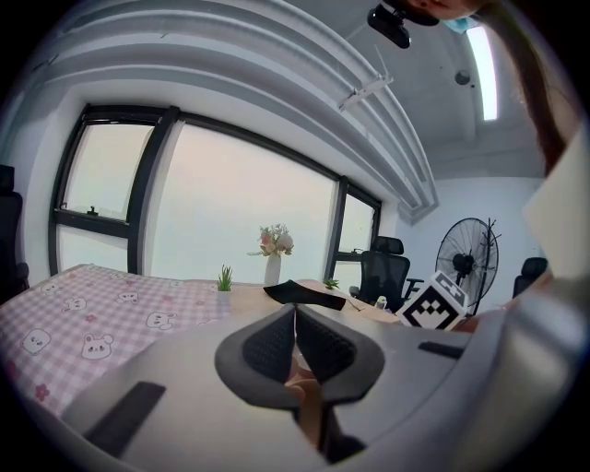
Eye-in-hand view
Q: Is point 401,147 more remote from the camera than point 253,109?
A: yes
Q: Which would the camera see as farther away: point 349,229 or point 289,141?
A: point 349,229
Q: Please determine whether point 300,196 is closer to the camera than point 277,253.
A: no
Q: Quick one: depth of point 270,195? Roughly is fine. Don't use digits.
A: one hundred fourteen centimetres
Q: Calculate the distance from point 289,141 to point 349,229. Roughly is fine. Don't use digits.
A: one hundred eighteen centimetres
